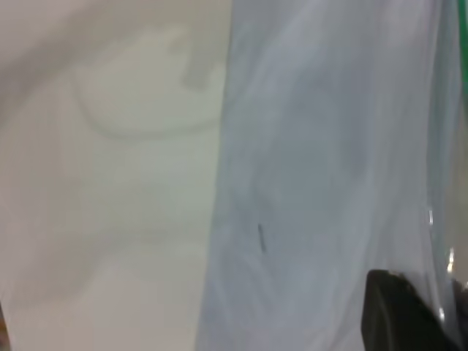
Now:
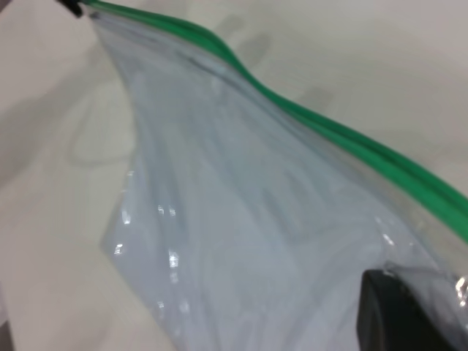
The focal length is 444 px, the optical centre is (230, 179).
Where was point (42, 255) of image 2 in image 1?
[36, 191]
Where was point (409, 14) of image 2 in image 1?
out of view
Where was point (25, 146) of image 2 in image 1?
[17, 70]
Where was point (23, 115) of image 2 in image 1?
[13, 35]
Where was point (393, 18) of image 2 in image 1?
out of view
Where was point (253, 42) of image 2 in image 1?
out of view
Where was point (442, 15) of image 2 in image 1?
out of view
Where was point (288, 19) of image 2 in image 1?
out of view
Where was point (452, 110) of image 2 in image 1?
out of view
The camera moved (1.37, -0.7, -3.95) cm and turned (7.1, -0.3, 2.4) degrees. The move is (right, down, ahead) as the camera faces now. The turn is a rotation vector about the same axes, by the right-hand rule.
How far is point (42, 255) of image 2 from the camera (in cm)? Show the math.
Match in image 1: (36, 191)
Lens distortion: small
With the camera's turn undone = (36, 191) rotated by (-7.1, 0.3, -2.4) degrees = (38, 255)
Parallax in x = 38 - 42 = -4 px, too small to triangulate
Depth by eye ~ 41.9 cm
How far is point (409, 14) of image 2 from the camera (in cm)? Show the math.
Match in image 1: out of view, so can't triangulate
Depth by eye ~ 32.9 cm
